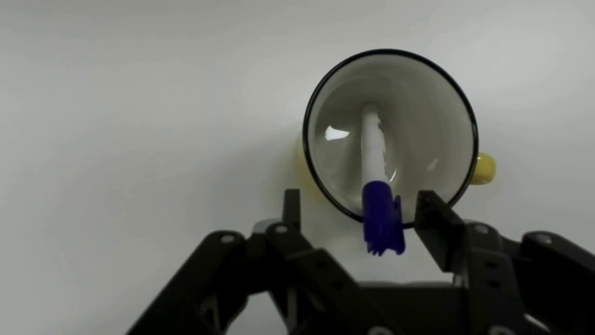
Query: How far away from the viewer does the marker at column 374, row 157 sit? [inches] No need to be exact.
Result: 8 inches
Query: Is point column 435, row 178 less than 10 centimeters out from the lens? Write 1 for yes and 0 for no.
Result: 0
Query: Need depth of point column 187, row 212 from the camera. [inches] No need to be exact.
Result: 10 inches
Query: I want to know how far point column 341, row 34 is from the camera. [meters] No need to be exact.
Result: 0.27 meters
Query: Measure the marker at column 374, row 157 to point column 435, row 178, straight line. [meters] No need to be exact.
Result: 0.04 meters
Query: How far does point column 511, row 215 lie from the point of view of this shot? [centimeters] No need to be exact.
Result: 28 centimeters
